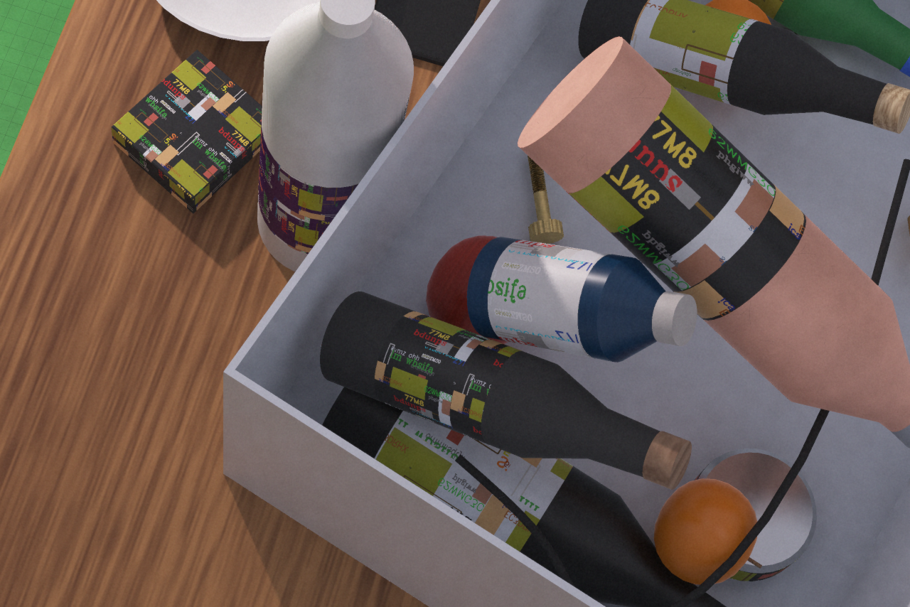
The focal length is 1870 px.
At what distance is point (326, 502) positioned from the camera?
45.42 inches

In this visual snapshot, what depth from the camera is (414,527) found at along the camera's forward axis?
1.088m

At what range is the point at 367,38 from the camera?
104.7cm

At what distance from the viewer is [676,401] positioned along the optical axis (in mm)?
1298

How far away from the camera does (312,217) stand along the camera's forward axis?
1204 millimetres

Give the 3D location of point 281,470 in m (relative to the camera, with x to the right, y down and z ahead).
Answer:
(-0.106, 0.102, 1.150)

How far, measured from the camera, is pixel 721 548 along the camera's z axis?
1164 mm

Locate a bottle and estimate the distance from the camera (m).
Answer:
(487, 390), 1.103 m

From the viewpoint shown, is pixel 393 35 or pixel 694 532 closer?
pixel 393 35

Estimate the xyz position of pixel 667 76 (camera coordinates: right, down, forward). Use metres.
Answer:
(0.147, -0.157, 1.298)

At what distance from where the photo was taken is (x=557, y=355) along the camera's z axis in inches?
51.15

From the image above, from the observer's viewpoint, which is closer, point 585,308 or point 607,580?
point 585,308

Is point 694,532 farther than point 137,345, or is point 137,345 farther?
point 137,345

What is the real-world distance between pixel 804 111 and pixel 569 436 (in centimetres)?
32.3

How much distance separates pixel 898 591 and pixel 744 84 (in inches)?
14.13

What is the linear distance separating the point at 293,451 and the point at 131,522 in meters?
0.183

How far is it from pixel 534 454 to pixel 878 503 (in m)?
0.308

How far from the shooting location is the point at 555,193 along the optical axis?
134.1 centimetres
